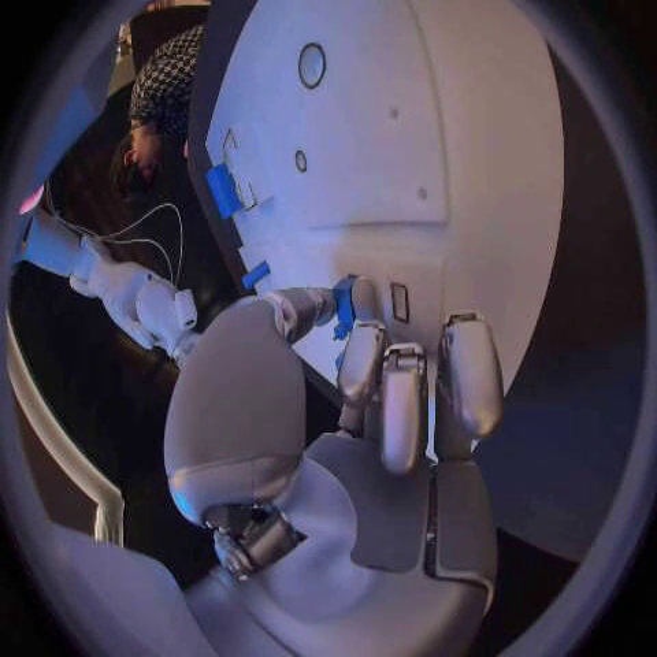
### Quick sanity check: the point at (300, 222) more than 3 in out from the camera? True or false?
True

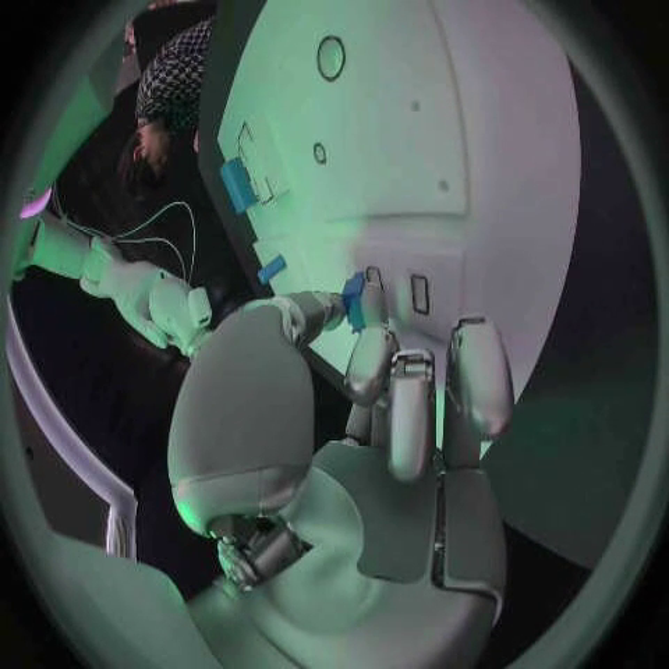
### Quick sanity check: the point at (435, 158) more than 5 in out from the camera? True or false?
False

